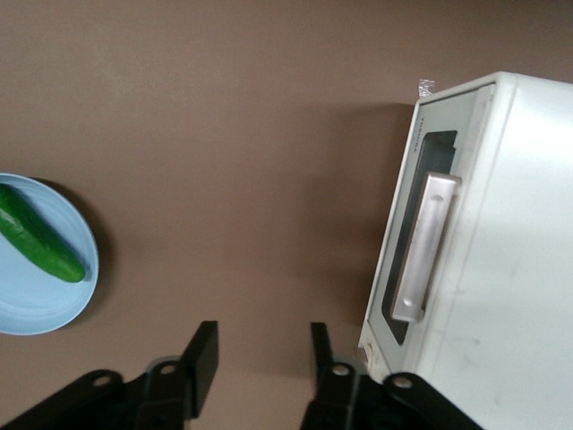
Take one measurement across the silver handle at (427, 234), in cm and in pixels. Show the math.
Actual span ≈ 13.3 cm
Edges: (404, 320), (444, 175)
Apparent span = √((444 − 404)² + (320 − 175)²) = 150 px
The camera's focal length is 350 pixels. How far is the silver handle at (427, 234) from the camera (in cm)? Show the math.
Distance = focal length × actual span ÷ apparent span = 350 × 13.3 ÷ 150 = 31.0 cm
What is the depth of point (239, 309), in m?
0.514
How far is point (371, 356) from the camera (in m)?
0.428
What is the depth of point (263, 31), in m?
0.440
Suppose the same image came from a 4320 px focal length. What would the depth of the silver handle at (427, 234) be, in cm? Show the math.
Distance = focal length × actual span ÷ apparent span = 4320 × 13.3 ÷ 150 = 383.0 cm
